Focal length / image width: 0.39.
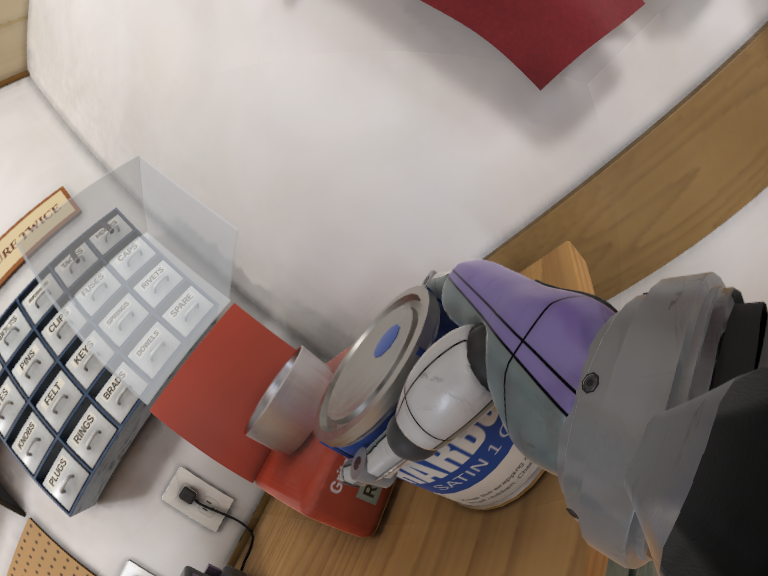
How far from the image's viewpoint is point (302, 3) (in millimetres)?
237

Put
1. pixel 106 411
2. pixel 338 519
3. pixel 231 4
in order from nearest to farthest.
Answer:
pixel 338 519
pixel 231 4
pixel 106 411

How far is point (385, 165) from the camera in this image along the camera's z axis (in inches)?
14.25

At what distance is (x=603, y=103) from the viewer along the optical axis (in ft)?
0.705

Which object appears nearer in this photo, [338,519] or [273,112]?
[338,519]

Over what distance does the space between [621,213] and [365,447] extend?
36.2 centimetres

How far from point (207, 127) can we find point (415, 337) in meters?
0.507

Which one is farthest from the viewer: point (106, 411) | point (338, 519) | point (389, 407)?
point (106, 411)

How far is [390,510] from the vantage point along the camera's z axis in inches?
8.93

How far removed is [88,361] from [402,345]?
514mm

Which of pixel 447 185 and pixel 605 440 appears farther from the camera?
pixel 447 185

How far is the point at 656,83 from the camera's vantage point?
0.169m

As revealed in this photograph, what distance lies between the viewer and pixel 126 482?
1.124 feet

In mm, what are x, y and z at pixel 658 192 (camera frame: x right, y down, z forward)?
(317, -110, 233)

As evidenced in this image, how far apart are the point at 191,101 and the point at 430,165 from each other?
421mm

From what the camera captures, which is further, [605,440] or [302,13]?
[302,13]

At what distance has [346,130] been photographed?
13.58 inches

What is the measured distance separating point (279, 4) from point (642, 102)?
436 millimetres

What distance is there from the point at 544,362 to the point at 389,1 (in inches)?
14.23

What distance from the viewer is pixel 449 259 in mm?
425

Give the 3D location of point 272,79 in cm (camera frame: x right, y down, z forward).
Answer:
(-15.0, -28.1, 31.9)

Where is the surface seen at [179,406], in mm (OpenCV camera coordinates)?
(-305, 177, 354)

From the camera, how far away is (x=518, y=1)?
0.448 feet
